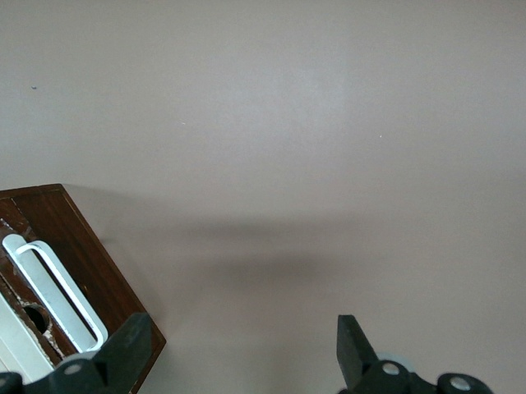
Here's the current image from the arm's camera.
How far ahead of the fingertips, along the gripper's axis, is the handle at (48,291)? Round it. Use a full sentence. The remaining forward travel before the fingers are even with the handle at (48,291) is 24 cm.
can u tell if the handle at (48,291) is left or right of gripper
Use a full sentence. Compared with the jaws, the handle at (48,291) is off to the left.
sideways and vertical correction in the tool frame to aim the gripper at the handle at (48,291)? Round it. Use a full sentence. To center the handle at (48,291) on the tool axis, the gripper moves 27 cm left and 11 cm down.
